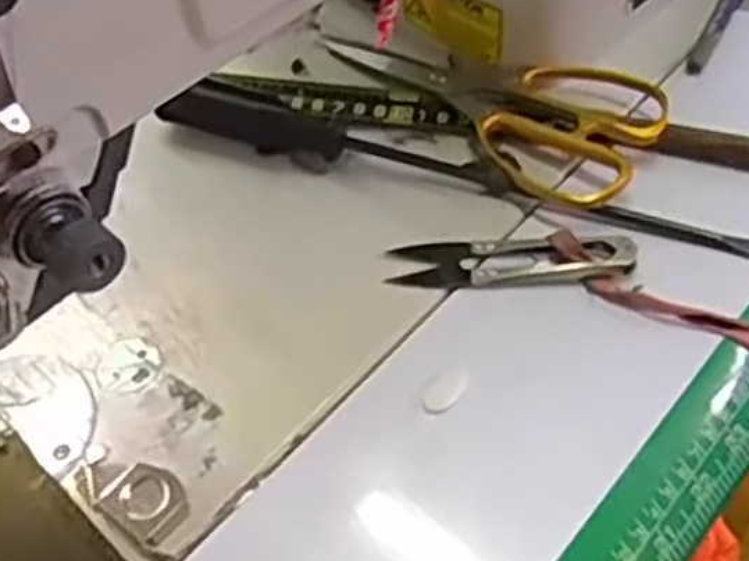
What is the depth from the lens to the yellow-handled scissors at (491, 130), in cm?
47.0
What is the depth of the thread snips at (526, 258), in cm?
41.7
